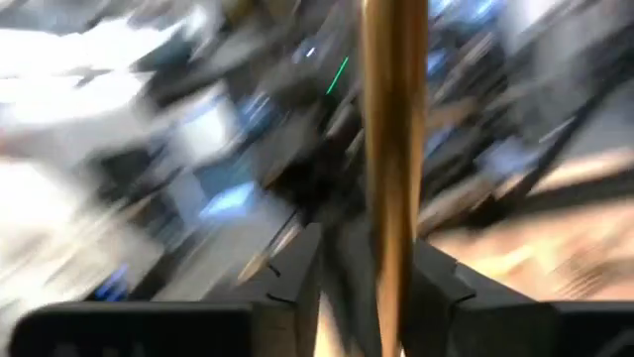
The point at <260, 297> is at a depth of 6.0 centimetres.
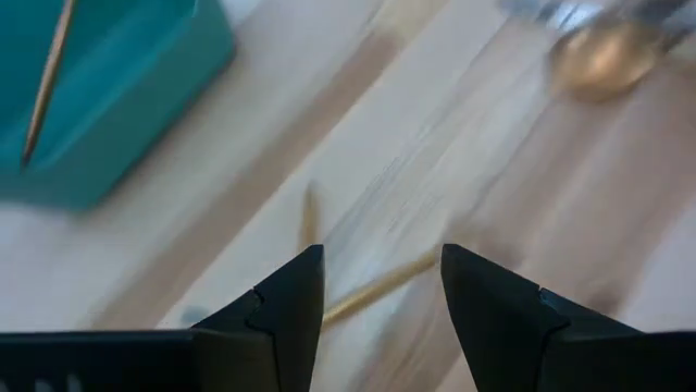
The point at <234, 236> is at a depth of 20.5 centimetres.
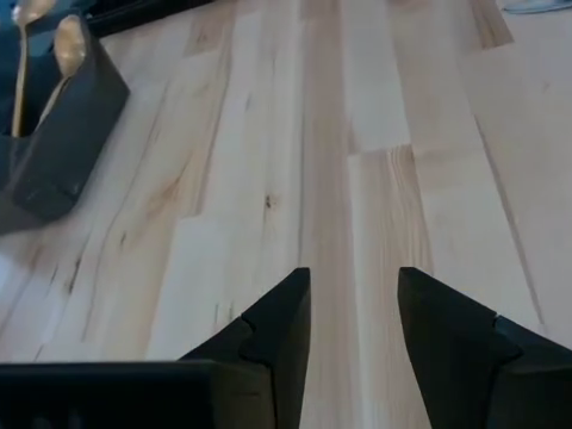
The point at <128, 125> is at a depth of 38.7 centimetres.
